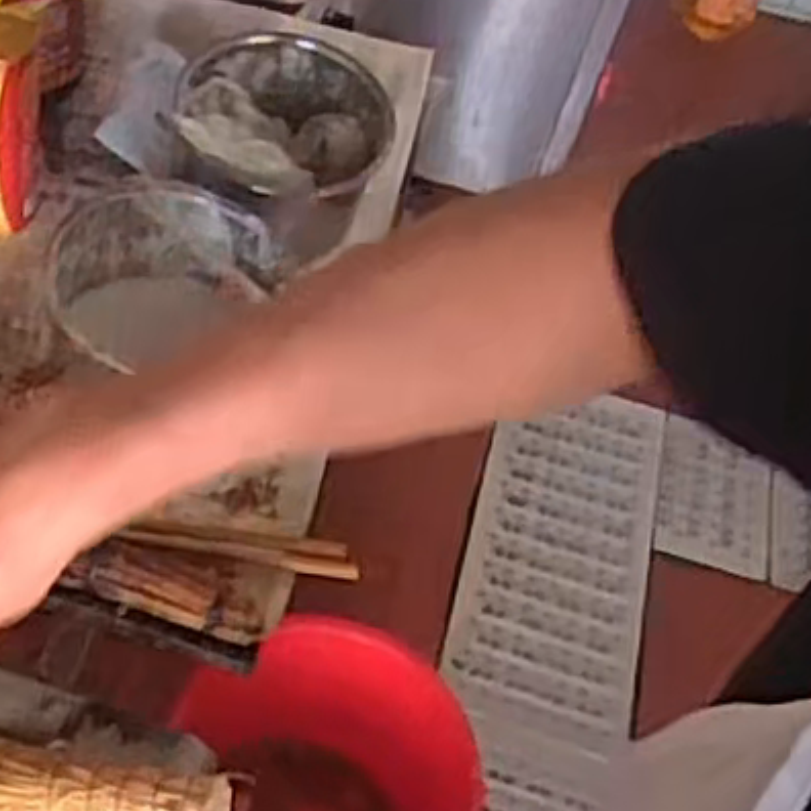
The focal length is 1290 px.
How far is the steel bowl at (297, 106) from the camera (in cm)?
93.0
